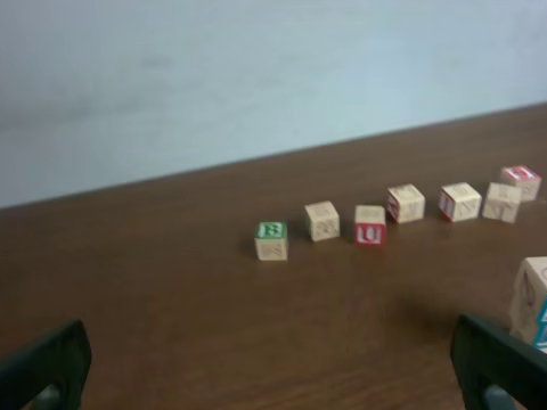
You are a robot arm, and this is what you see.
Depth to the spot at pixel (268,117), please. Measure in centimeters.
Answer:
That's 57.0 cm.
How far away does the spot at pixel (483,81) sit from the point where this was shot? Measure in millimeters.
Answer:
About 605 mm from the camera.
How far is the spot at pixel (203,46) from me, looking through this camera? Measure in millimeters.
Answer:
Around 496 mm.
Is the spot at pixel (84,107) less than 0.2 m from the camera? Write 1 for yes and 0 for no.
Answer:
0
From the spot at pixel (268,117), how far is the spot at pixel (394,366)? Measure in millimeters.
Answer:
The distance is about 398 mm.
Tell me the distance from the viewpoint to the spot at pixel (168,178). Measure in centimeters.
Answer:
The spot at pixel (168,178) sits about 58.3 cm away.
